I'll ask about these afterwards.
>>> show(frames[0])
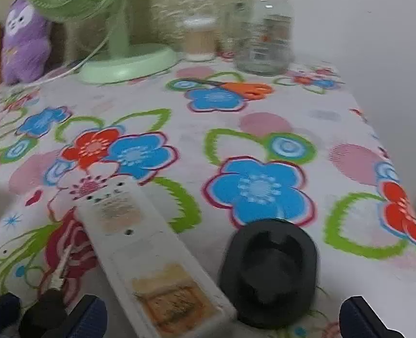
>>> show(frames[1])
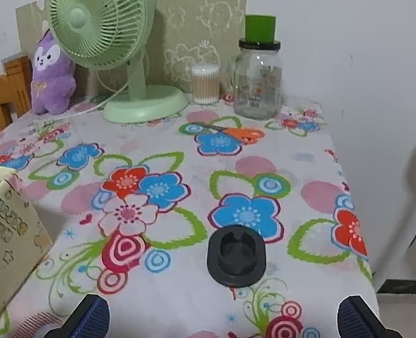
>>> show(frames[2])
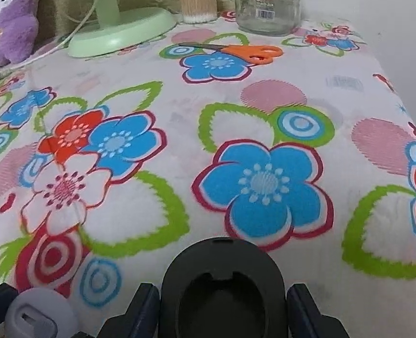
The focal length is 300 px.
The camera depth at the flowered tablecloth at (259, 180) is 17.5 centimeters.
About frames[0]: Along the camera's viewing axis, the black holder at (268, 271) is 14.7 centimeters out.
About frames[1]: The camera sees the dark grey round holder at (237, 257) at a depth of 25.9 centimeters.
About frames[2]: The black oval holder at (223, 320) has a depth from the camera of 10.5 centimeters.
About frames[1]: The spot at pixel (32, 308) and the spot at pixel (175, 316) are 13.8 centimeters apart.
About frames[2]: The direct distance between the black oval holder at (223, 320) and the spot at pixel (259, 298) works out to 1.7 centimeters.
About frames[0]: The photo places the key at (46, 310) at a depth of 13.2 centimeters.
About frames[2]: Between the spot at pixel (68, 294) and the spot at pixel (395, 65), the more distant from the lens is the spot at pixel (395, 65).
